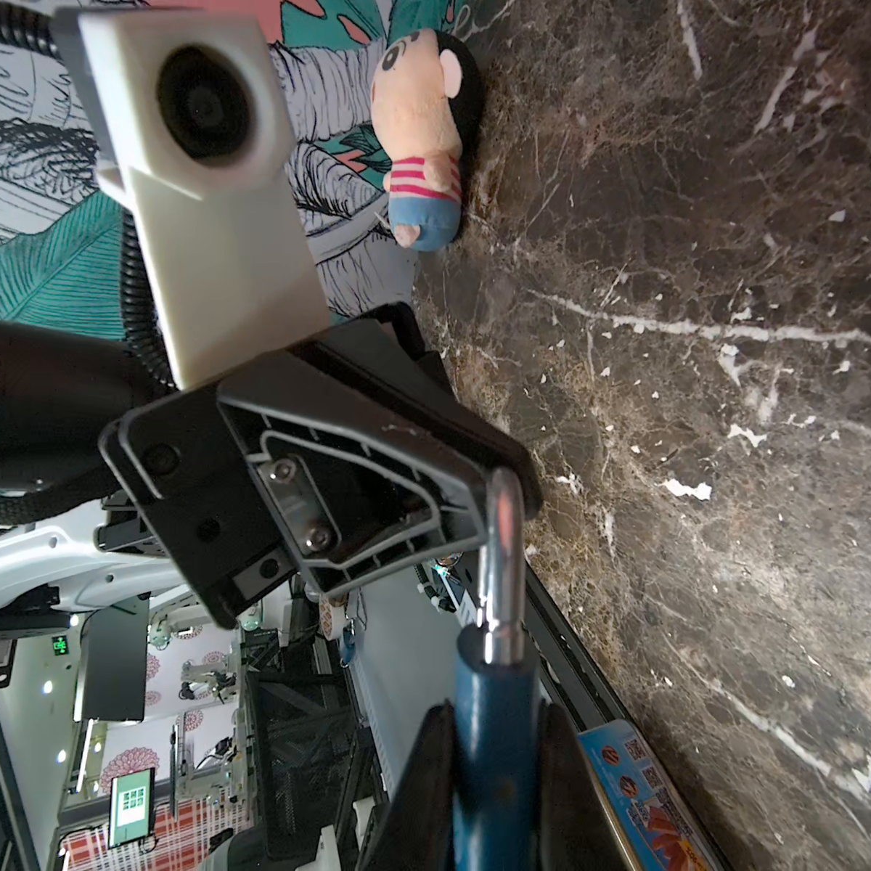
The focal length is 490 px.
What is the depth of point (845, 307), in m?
0.204
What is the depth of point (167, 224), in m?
0.121
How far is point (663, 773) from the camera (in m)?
0.280
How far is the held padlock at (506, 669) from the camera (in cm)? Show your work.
Actual size ≈ 1.2 cm
Opposite edges: (456, 669), (536, 669)
Size in pixels = 536 - 456 = 80 px
Distance from the camera = focal length · actual size / size in pixels = 490 · 1.2 / 80 = 7.3 cm
